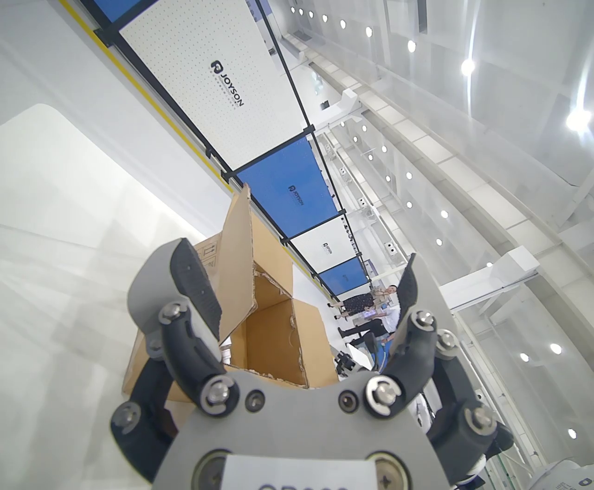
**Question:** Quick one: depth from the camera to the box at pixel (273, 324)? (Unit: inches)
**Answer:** It's roughly 23.6 inches from the lens.

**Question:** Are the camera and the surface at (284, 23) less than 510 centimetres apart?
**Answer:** no

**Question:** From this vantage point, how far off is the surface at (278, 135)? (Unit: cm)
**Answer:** 235.0 centimetres or so.

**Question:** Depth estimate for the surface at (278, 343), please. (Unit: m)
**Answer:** Estimated at 0.564 metres.

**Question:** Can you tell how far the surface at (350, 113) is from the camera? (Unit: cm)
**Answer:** Approximately 675.7 centimetres.

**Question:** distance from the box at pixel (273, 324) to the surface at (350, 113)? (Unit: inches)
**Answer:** Straight line: 301.7 inches.

